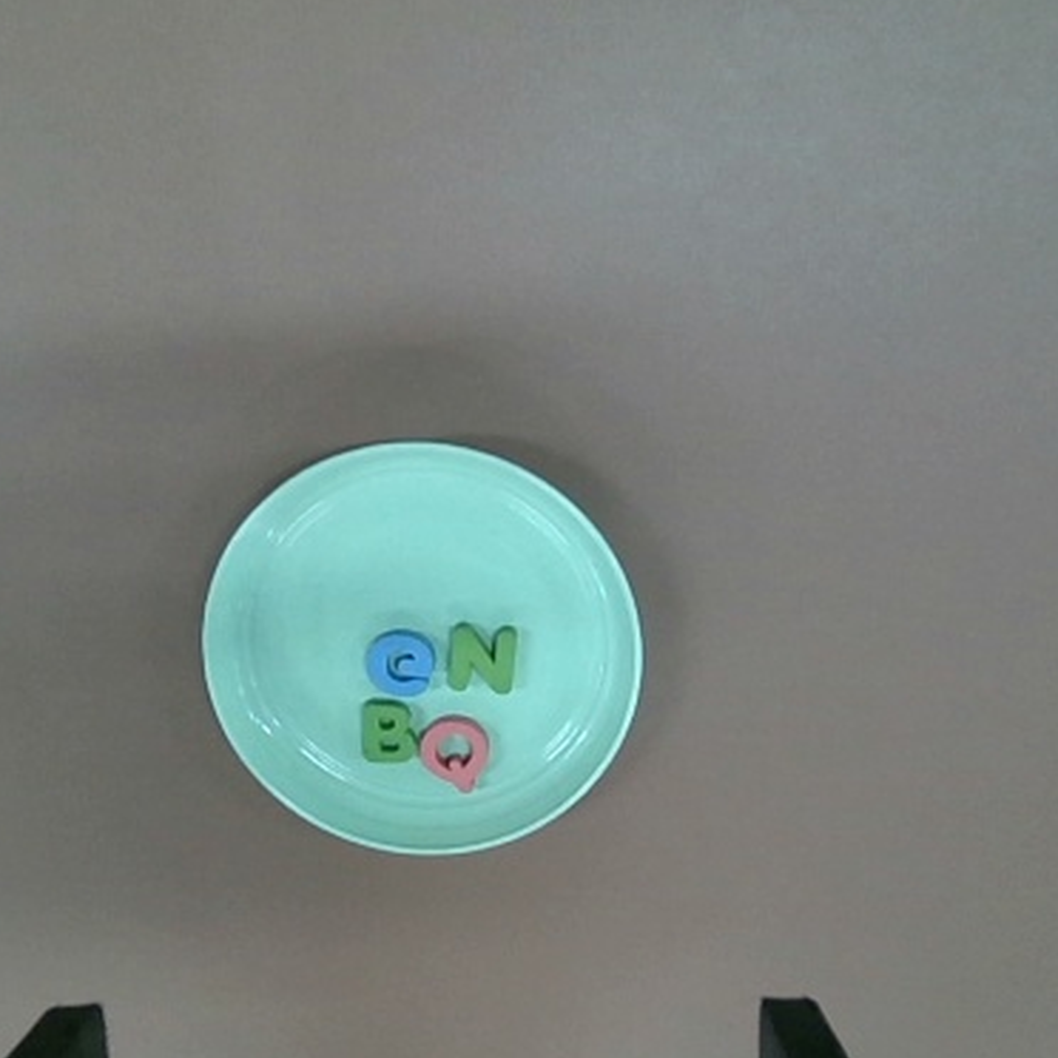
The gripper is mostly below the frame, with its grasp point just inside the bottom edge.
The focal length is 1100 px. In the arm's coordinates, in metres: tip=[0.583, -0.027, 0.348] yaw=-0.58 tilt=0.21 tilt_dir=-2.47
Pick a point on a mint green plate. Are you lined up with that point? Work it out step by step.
Mint green plate: at (391, 536)
Where the gripper would land: (525, 512)
Gap right in the image ≈ -0.062 m
Gap up in the image ≈ -0.012 m
Image right, in the arm's axes = (cos(yaw), sin(yaw)) = (cos(-0.58), sin(-0.58)) = (0.836, -0.548)
Image up, in the arm's axes = (-sin(yaw), cos(yaw)) = (0.548, 0.836)
Move = gap right * image right + gap up * image up = -0.062 * (0.836, -0.548) + (-0.012) * (0.548, 0.836) = (-0.058, 0.024) m
Target = tip + move = (0.583, -0.027) + (-0.058, 0.024) = (0.525, -0.003) m
Length of the move = sqrt((-0.058)^2 + 0.024^2) = 0.063 m
Lined up (within 0.02 m)? 0.063 >= 0.02, so no
